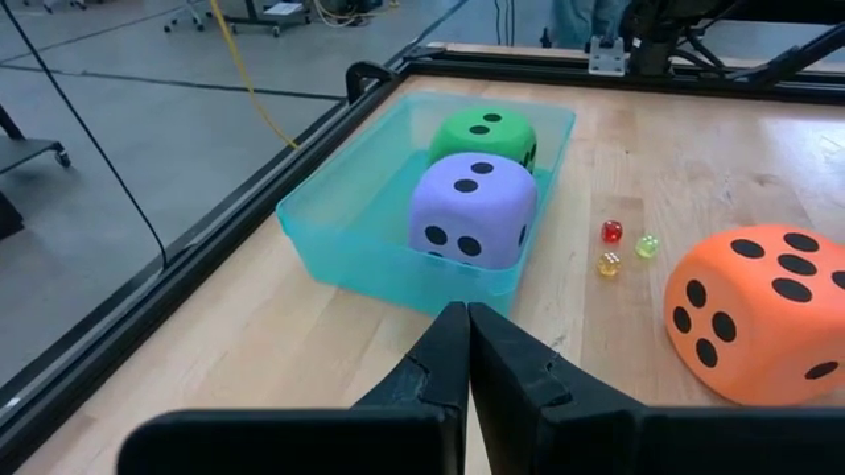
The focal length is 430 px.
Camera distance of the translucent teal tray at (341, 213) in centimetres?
roughly 38.4 cm

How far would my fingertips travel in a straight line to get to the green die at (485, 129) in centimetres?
roughly 28.5 cm

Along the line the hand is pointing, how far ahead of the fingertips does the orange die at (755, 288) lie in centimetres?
roughly 10.3 cm

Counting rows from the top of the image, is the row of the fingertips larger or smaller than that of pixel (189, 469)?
smaller

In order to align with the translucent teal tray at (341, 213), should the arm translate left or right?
left

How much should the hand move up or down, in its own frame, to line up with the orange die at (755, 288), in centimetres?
down: 4.2 cm

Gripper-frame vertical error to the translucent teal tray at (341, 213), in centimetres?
down: 5.1 cm

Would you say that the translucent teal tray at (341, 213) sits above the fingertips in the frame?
yes

